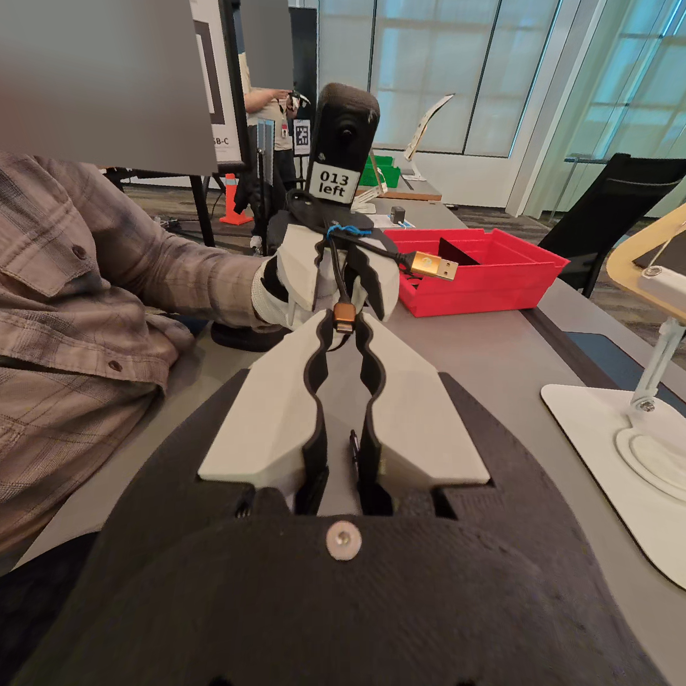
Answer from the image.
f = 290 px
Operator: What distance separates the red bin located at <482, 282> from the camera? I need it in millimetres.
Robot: The depth is 500 millimetres.
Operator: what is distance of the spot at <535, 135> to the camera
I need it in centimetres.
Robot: Somewhere near 416.4 centimetres.
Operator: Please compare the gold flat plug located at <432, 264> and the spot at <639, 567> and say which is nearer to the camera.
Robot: The gold flat plug located at <432, 264> is closer to the camera.
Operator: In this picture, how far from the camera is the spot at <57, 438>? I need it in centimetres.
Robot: Depth: 23.1 centimetres.
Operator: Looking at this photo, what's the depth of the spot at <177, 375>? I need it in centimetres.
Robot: I'd say 37.6 centimetres.
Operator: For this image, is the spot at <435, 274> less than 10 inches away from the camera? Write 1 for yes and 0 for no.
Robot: 1
